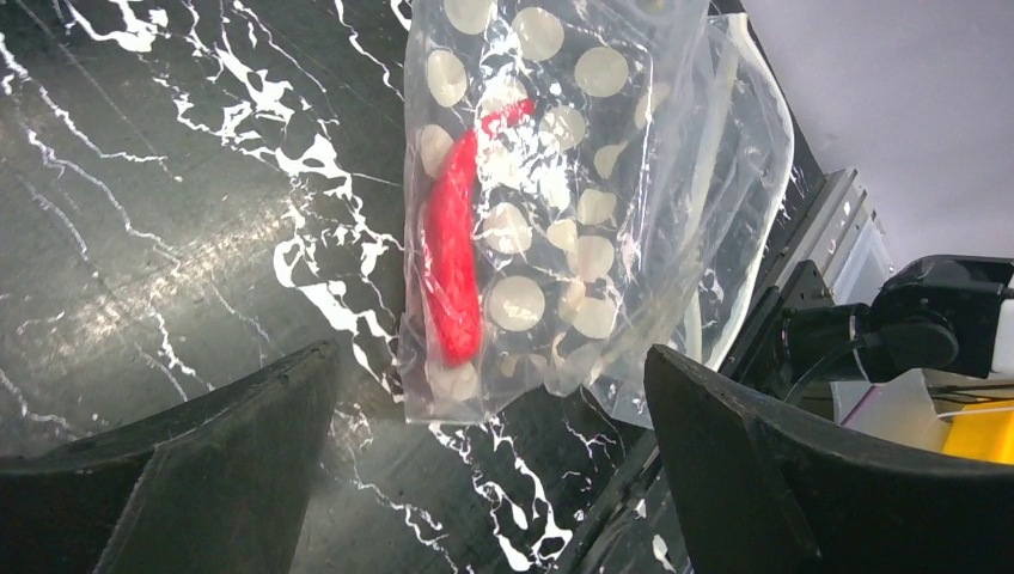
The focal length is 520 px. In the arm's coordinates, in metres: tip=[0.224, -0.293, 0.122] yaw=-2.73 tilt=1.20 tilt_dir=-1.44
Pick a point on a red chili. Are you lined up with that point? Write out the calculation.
Red chili: at (449, 274)
Where the gripper would land if lowered vertically: (355, 375)
Offset right in the picture: about 0.031 m
Offset up in the picture: about 0.046 m
Picture right, in the arm's axes = (cos(yaw), sin(yaw)) = (cos(-2.73), sin(-2.73)) = (-0.916, -0.400)
Picture up, in the arm's axes = (-sin(yaw), cos(yaw)) = (0.400, -0.916)
Move = offset right * picture right + offset up * picture up = 0.031 * (-0.916, -0.400) + 0.046 * (0.400, -0.916) = (-0.010, -0.055) m
Target = tip + move = (0.224, -0.293) + (-0.010, -0.055) = (0.214, -0.348) m
Distance to move = sqrt((-0.010)^2 + (-0.055)^2) = 0.056 m
Lined up (within 0.02 m)? 0.056 >= 0.02, so no
